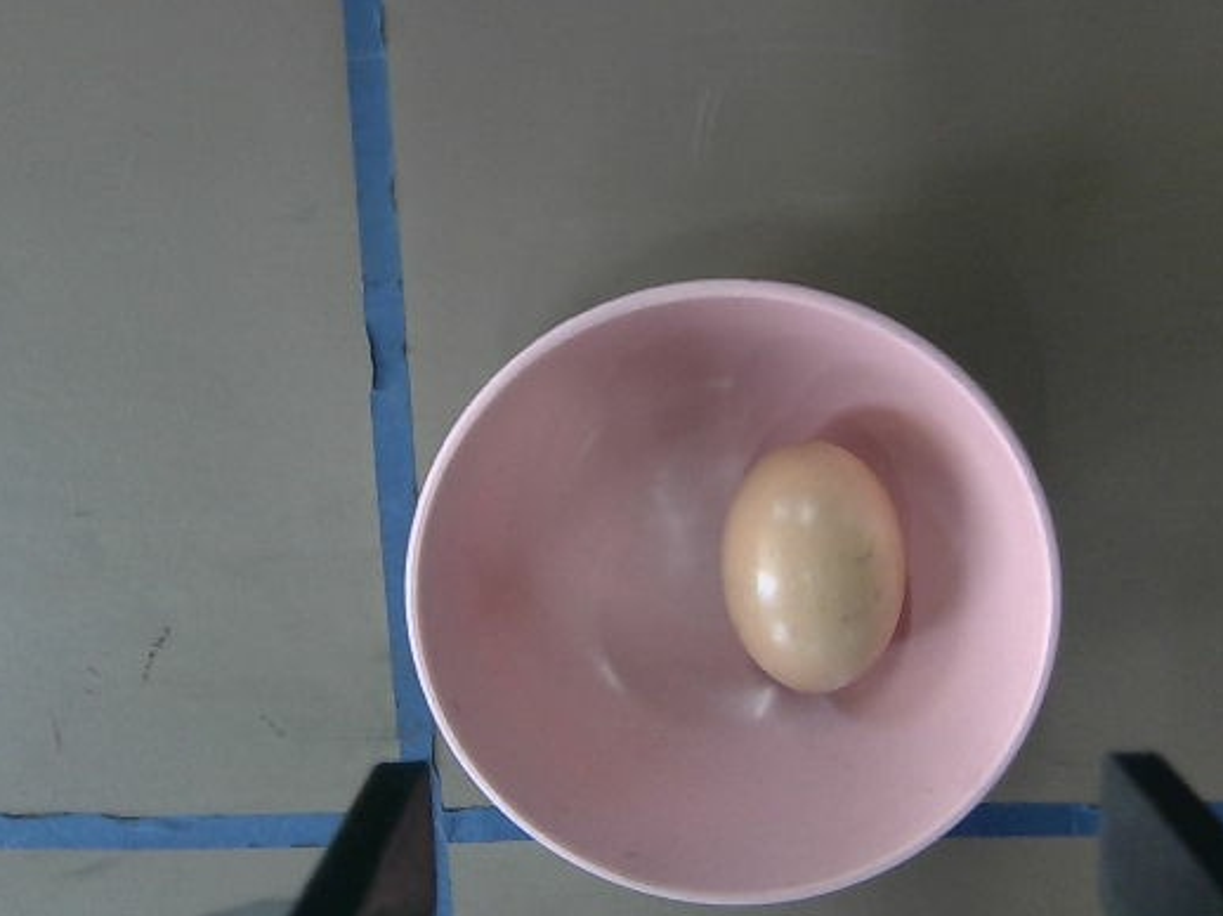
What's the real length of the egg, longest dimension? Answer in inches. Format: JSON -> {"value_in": 2.3}
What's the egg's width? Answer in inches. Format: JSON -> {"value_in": 1.6}
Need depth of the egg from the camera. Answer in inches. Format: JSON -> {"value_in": 9.6}
